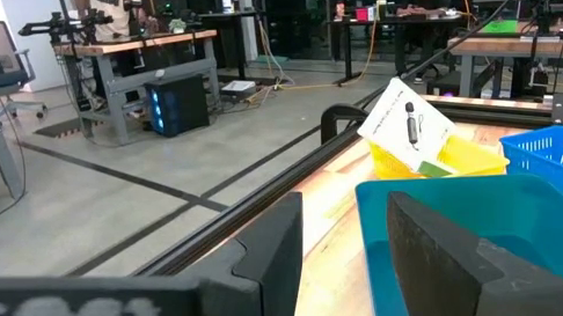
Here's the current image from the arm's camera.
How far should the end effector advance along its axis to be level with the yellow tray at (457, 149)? About 0.385 metres.
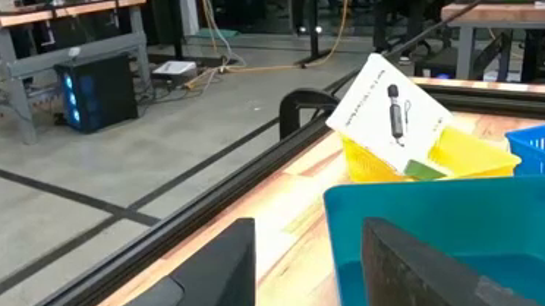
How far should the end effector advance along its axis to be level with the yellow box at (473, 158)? About 0.352 metres.
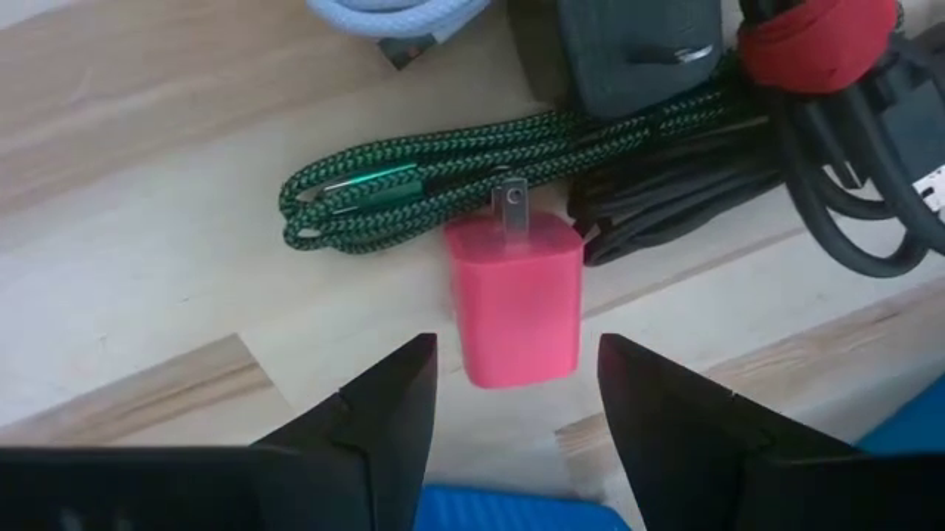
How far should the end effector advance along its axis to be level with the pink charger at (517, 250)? About 0.016 metres.
